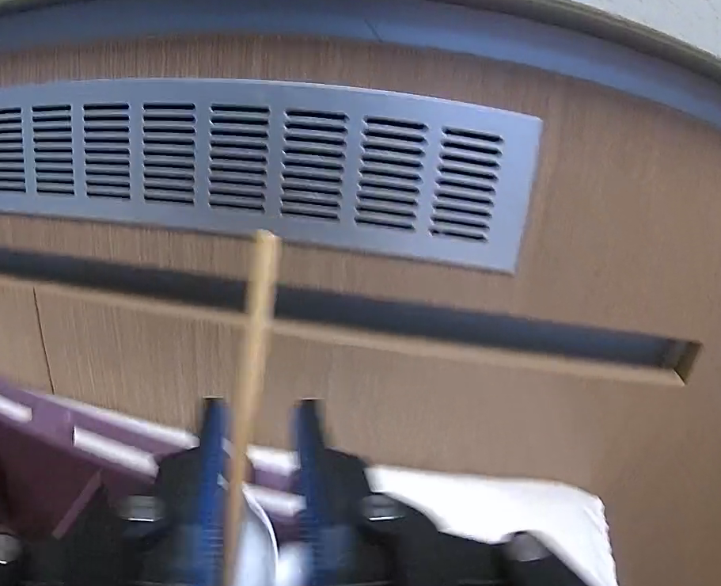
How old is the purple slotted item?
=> I can't tell its age from the photo.
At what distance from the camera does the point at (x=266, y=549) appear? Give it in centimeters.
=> 12.3
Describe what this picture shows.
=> A dark gripper with blue-lined fingers is near a thin wooden stick, in front of a wood-look panel with a metal vent, with a purple slotted item and a white cloth-like item below.
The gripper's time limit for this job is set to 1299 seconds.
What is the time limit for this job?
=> The time limit is 1299 seconds.
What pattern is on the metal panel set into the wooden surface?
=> Columns of dark horizontal slots
